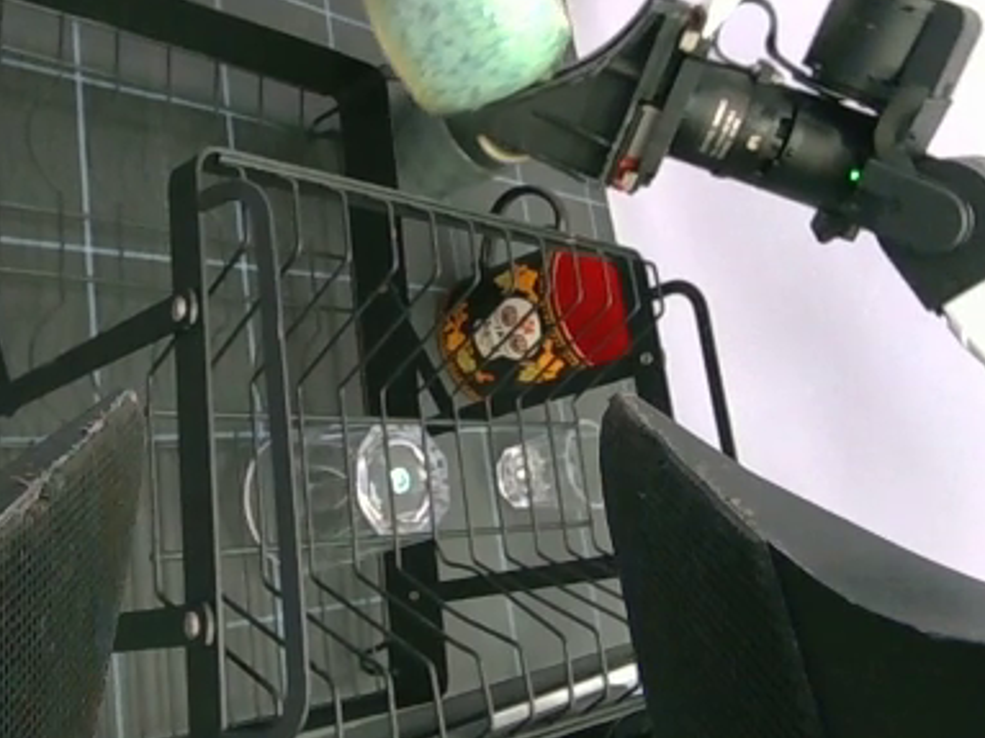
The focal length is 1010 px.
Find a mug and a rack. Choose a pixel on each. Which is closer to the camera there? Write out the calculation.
Mug: at (531, 333), depth: about 70.3 cm
Rack: at (446, 649), depth: about 63.7 cm
Depths: 63.7 < 70.3
Closer to the camera: rack
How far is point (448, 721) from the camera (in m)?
0.662
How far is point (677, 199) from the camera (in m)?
1.015
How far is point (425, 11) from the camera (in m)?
0.503
